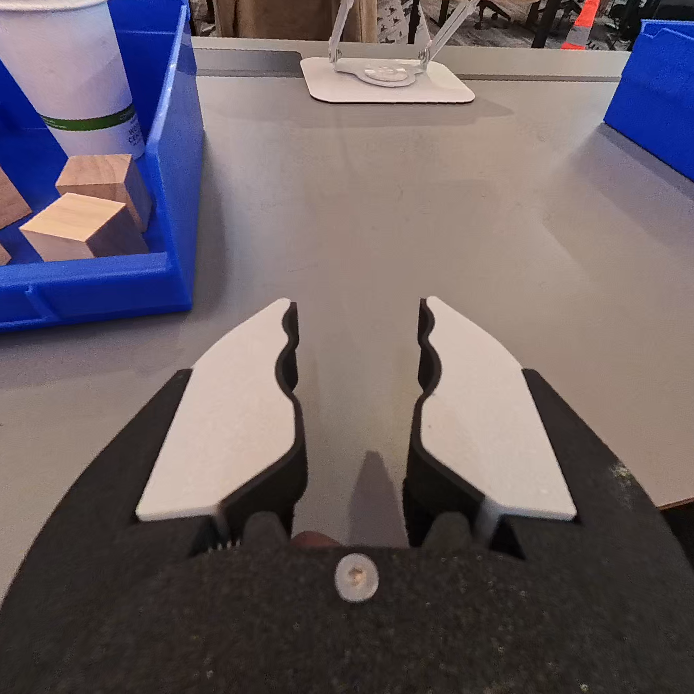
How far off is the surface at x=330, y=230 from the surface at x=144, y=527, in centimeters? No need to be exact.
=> roughly 25 cm
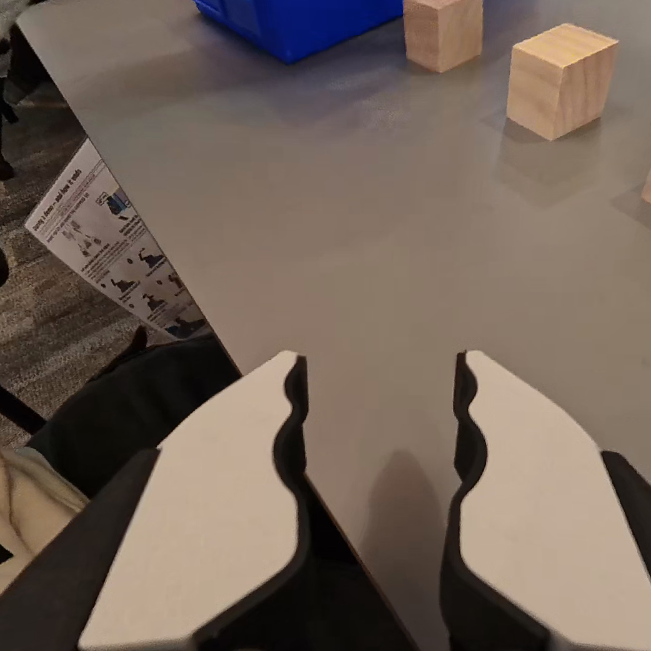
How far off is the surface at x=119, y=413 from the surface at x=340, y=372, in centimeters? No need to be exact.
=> roughly 26 cm
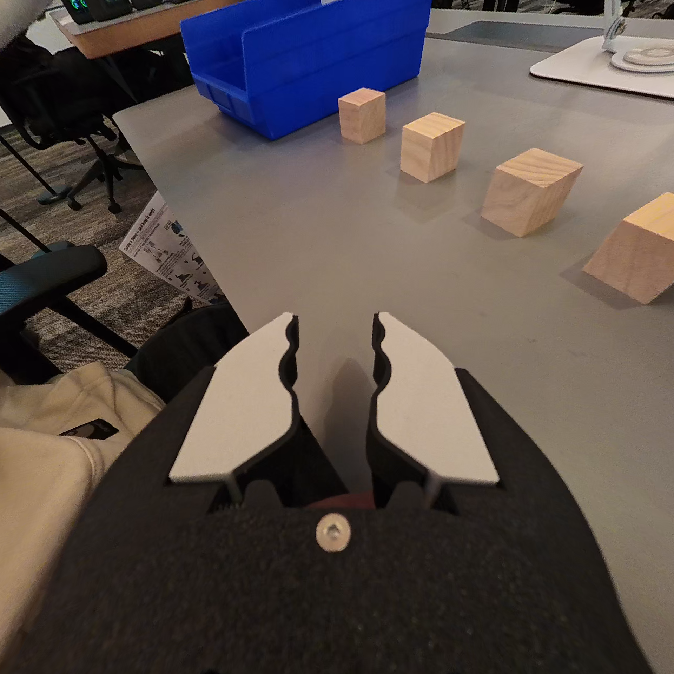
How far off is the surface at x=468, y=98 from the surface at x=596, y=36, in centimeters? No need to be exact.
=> roughly 27 cm
